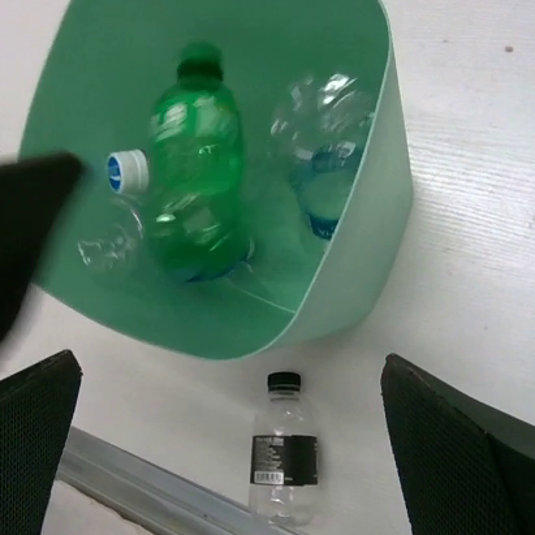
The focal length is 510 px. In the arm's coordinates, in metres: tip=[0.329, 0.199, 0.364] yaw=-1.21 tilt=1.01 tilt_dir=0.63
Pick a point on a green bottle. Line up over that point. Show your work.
Green bottle: at (199, 240)
Where the gripper would land: (394, 349)
Gap right in the image ≈ -0.086 m
Gap up in the image ≈ 0.068 m
Image right, in the arm's axes = (cos(yaw), sin(yaw)) = (cos(-1.21), sin(-1.21)) = (0.353, -0.936)
Image up, in the arm's axes = (-sin(yaw), cos(yaw)) = (0.936, 0.353)
Move = gap right × image right + gap up × image up = -0.086 × (0.353, -0.936) + 0.068 × (0.936, 0.353) = (0.033, 0.104) m
Goal = tip + move = (0.329, 0.199) + (0.033, 0.104) = (0.362, 0.303) m
Distance to move = √(0.033² + 0.104²) = 0.109 m
Already lined up (within 0.02 m)? 0.109 ≥ 0.02, so no
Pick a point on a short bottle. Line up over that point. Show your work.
Short bottle: at (285, 444)
Where the gripper would land: (394, 349)
Gap right in the image ≈ -0.086 m
Gap up in the image ≈ -0.084 m
Image right, in the arm's axes = (cos(yaw), sin(yaw)) = (cos(-1.21), sin(-1.21)) = (0.353, -0.936)
Image up, in the arm's axes = (-sin(yaw), cos(yaw)) = (0.936, 0.353)
Move = gap right × image right + gap up × image up = -0.086 × (0.353, -0.936) + (-0.084) × (0.936, 0.353) = (-0.109, 0.051) m
Goal = tip + move = (0.329, 0.199) + (-0.109, 0.051) = (0.220, 0.250) m
Distance to move = √((-0.109)² + 0.051²) = 0.120 m
Already lined up (within 0.02 m)? 0.120 ≥ 0.02, so no
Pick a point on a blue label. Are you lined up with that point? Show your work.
Blue label: at (115, 177)
Where the gripper would land: (394, 349)
Gap right in the image ≈ -0.155 m
Gap up in the image ≈ 0.117 m
Image right, in the arm's axes = (cos(yaw), sin(yaw)) = (cos(-1.21), sin(-1.21)) = (0.353, -0.936)
Image up, in the arm's axes = (-sin(yaw), cos(yaw)) = (0.936, 0.353)
Move = gap right × image right + gap up × image up = -0.155 × (0.353, -0.936) + 0.117 × (0.936, 0.353) = (0.055, 0.186) m
Goal = tip + move = (0.329, 0.199) + (0.055, 0.186) = (0.384, 0.385) m
Distance to move = √(0.055² + 0.186²) = 0.194 m
Lined up (within 0.02 m)? 0.194 ≥ 0.02, so no
